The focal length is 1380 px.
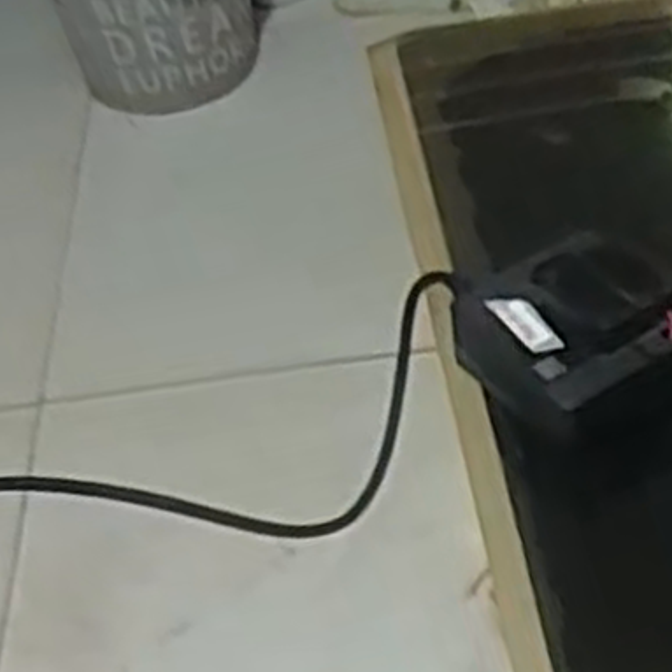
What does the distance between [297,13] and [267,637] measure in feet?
2.348

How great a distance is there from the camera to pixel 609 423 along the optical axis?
530 millimetres

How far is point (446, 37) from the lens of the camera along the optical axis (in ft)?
2.362

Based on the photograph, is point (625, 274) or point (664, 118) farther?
point (664, 118)

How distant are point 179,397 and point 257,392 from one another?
0.214ft

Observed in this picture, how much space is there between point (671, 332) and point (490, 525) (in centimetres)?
9.8

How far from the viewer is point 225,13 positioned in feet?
4.419

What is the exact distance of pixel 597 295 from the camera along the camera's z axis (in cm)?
50.4

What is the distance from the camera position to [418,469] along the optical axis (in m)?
1.073

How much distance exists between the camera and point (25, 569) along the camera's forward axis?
1.054 m

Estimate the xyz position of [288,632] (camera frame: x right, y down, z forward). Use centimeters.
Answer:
(-3.3, 21.3, 99.8)

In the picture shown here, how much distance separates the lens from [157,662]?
100.6cm

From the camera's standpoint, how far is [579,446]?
528 millimetres

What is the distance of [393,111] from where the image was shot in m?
0.671

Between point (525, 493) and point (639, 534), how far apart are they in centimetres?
4.5

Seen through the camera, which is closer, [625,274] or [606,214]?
[625,274]

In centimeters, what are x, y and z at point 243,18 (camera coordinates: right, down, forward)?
(-9.2, -31.5, 136.7)

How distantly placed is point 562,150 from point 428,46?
0.105 meters

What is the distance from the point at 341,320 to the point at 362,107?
0.313 m

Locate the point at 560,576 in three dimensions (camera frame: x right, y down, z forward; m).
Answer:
(0.079, 0.084, 0.482)
